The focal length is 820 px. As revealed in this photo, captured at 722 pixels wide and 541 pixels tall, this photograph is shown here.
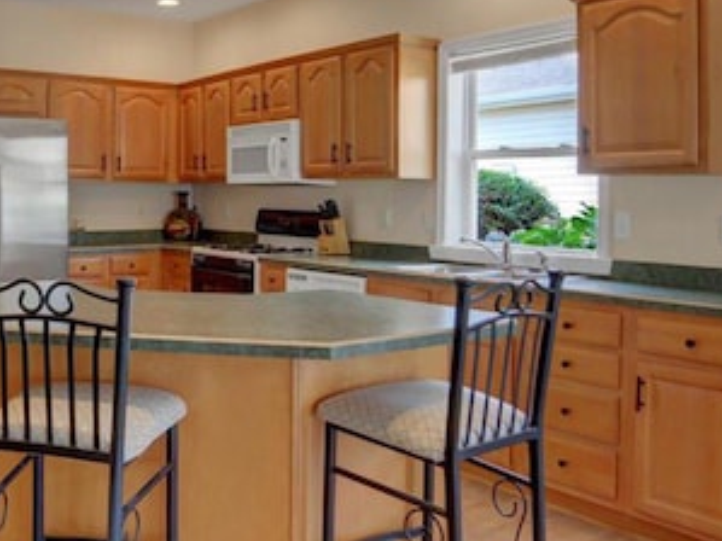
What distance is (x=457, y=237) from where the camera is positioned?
470cm

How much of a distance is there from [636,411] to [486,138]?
1.75 metres

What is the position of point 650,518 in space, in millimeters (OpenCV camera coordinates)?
(1035, 902, 3339)

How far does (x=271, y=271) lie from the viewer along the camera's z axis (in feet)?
16.4

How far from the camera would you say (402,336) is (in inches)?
86.3

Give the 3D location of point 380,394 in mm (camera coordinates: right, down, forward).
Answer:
(39, 329, 2262)

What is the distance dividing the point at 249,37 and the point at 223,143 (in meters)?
0.90

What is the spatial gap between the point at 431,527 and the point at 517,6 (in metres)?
2.74

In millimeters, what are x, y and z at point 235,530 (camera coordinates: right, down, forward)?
(-361, 726, 2322)

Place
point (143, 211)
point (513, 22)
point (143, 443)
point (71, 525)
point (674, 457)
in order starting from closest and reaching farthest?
point (143, 443) → point (71, 525) → point (674, 457) → point (513, 22) → point (143, 211)

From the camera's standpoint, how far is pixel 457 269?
442 cm

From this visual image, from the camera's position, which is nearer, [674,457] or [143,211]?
[674,457]

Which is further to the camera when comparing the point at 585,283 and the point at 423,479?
the point at 585,283

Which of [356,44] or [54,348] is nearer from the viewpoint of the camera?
[54,348]

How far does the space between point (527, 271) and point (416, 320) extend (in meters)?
1.81

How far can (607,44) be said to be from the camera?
3.54 metres

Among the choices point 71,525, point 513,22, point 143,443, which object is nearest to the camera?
point 143,443

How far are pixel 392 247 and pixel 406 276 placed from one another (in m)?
0.95

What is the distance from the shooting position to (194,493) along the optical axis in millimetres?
2330

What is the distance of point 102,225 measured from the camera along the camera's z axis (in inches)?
245

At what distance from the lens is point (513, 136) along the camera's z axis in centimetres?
441

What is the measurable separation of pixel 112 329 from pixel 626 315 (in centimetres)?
215

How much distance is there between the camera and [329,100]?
4873mm
